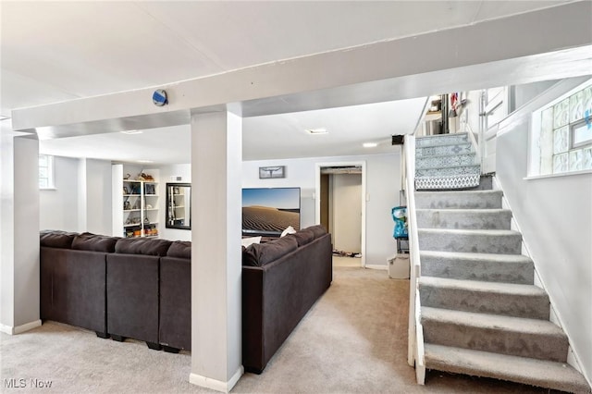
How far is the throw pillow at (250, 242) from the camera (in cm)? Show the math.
Opposite edges: (241, 242), (261, 239)
Real size ~ 29.7 cm
Apparent size = sqrt((261 - 241)**2 + (242 - 239)**2) = 20 px
Focal length ~ 280 px
Distance from the camera = focal length * real size / apparent size = 280 * 29.7 / 20 = 415.8 cm
